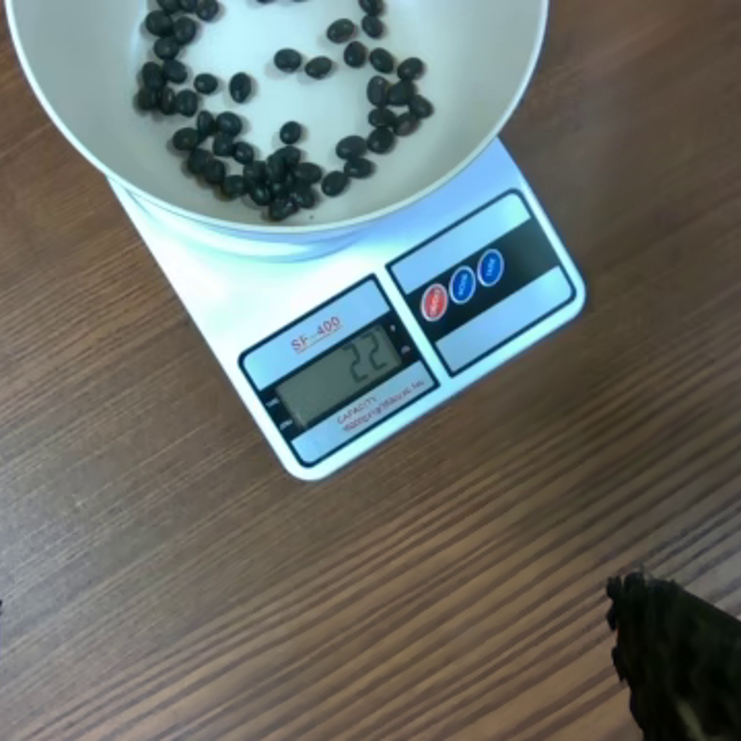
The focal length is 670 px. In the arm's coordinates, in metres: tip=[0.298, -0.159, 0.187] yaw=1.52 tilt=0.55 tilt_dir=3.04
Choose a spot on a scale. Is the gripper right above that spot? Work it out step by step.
Scale: at (357, 326)
Going straight down, the gripper lands at: (305, 493)
Offset right in the image ≈ 0.021 m
Offset up in the image ≈ 0.070 m
Image right, in the arm's axes = (cos(yaw), sin(yaw)) = (cos(1.52), sin(1.52)) = (0.051, 0.999)
Image up, in the arm's axes = (-sin(yaw), cos(yaw)) = (-0.999, 0.051)
Move = offset right × image right + offset up × image up = 0.021 × (0.051, 0.999) + 0.070 × (-0.999, 0.051) = (-0.069, 0.025) m
Target = tip + move = (0.298, -0.159) + (-0.069, 0.025) = (0.229, -0.134) m
Length of the move = √((-0.069)² + 0.025²) = 0.073 m
Lined up (within 0.02 m)? 0.073 ≥ 0.02, so no
